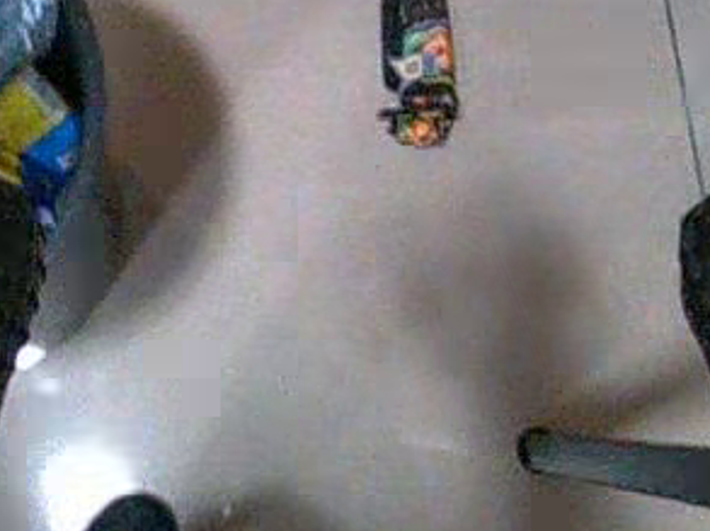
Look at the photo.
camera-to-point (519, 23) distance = 73.9 cm
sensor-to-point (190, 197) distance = 69.5 cm
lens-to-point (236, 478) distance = 67.2 cm
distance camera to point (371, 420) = 68.5 cm
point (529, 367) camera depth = 70.0 cm
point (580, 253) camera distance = 71.6 cm
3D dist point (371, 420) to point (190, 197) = 19.9 cm
